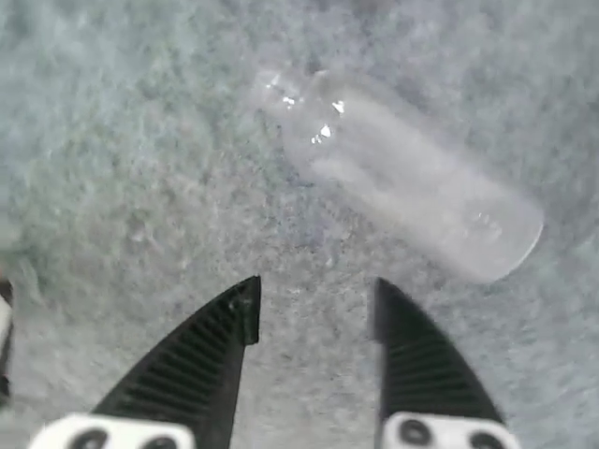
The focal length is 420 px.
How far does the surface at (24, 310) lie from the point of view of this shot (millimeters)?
Around 202mm.

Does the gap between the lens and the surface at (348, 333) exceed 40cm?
no

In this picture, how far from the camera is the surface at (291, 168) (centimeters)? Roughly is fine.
Roughly 18cm from the viewpoint.

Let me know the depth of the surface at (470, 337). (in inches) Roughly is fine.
Roughly 8in from the viewpoint.

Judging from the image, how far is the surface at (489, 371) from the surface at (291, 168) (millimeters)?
Somewhere around 154mm.

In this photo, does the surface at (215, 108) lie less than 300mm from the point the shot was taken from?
yes

